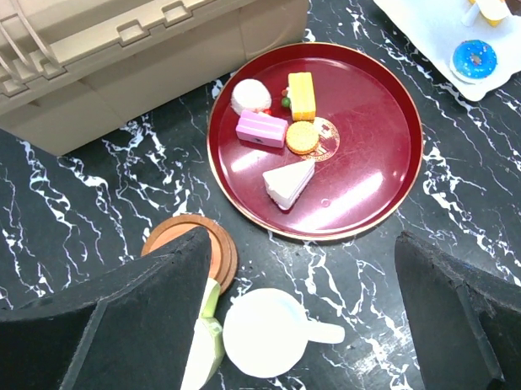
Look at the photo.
Query: Which way along the image's horizontal axis does the red plate at 369,153 need to go to meet the white mug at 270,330? Select left or right.
1. left 2. right
Result: 1. left
Query: The white cake slice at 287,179 is fixed in place; which horizontal direction should the red plate at 369,153 be shifted to reach it?
1. right 2. left
Result: 2. left
Query: in the photo, does the white mug have to go down or up to get to the white cake slice?
1. down 2. up
Result: 2. up
Query: Down or up in the picture: which way must the white mug go to end up at the red plate at 369,153?
1. up 2. down
Result: 1. up
Query: Fingers open to 0.63 meters. Is the red plate at 369,153 too wide for them?
1. Yes 2. No
Result: 2. No
